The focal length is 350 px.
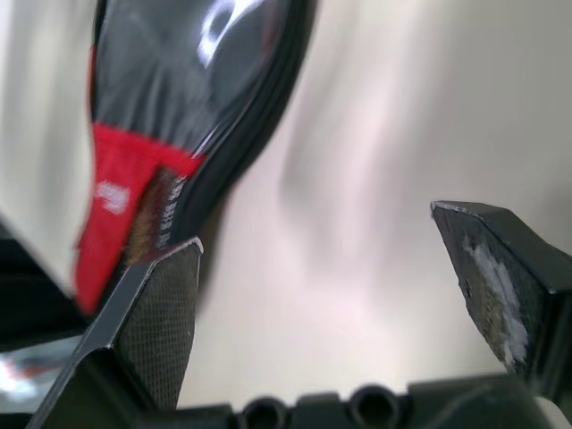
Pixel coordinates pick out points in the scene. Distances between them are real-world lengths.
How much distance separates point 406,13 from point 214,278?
0.138 m

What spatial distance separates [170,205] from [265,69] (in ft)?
0.270

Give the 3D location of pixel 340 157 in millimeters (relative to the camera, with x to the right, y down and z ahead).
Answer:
(24, -23, 143)

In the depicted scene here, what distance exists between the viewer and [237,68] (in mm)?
160

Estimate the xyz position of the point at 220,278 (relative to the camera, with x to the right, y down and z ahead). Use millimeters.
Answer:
(-29, 31, 169)

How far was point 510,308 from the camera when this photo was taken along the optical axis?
68 mm

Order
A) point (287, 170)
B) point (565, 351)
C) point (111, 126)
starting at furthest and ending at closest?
point (111, 126) > point (287, 170) > point (565, 351)

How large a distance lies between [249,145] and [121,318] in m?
0.109

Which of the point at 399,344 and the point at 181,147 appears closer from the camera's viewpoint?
the point at 399,344

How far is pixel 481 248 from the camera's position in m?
0.076

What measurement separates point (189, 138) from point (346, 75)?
8.2 cm

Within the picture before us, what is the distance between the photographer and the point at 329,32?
0.480ft

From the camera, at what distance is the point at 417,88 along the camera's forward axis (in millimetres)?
127

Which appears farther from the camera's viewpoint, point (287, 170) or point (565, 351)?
point (287, 170)

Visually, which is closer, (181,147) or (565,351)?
(565,351)

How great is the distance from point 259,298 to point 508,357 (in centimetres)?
10.4

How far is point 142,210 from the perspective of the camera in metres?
0.197

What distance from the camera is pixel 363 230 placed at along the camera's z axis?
135 mm

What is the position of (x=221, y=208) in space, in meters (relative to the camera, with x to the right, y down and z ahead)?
(-0.029, -0.003, 0.171)

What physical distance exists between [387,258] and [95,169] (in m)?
0.193

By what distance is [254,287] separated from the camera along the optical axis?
15.9cm

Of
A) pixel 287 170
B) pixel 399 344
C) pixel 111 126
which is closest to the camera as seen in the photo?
pixel 399 344

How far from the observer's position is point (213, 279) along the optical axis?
0.561 ft
